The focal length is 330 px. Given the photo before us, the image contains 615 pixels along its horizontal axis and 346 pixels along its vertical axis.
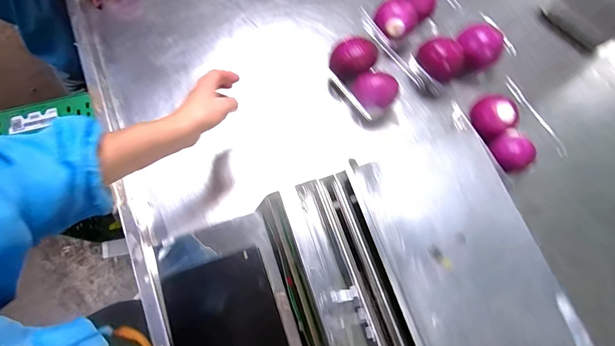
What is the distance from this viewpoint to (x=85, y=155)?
0.318 meters

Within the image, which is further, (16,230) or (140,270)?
(140,270)

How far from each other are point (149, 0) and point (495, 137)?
2.382 feet

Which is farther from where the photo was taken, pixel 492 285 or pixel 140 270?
pixel 140 270

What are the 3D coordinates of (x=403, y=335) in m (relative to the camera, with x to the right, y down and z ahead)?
(0.102, 0.173, 0.355)

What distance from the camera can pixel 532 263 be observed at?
39.1cm

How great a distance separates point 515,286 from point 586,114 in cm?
52.7

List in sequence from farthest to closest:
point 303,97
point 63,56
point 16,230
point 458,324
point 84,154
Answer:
point 63,56
point 303,97
point 458,324
point 84,154
point 16,230

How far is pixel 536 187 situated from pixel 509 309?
0.355m

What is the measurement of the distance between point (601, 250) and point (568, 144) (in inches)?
8.47

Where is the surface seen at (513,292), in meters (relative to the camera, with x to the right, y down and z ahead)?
(0.233, 0.135, 0.378)

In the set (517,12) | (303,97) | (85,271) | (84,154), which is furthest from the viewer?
(85,271)

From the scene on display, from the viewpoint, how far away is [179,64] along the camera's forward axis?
0.632 metres

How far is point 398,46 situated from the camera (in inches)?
24.84

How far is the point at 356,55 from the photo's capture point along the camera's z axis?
56.5 centimetres

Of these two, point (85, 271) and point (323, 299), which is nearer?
point (323, 299)

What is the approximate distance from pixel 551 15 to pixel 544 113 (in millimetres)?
212

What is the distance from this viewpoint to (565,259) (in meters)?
0.560

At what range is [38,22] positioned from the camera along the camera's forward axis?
79.5cm

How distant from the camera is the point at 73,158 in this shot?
1.032 ft

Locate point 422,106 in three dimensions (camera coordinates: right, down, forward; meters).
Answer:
(0.215, -0.126, 0.625)

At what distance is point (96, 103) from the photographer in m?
0.562

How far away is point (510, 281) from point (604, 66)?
0.622 m
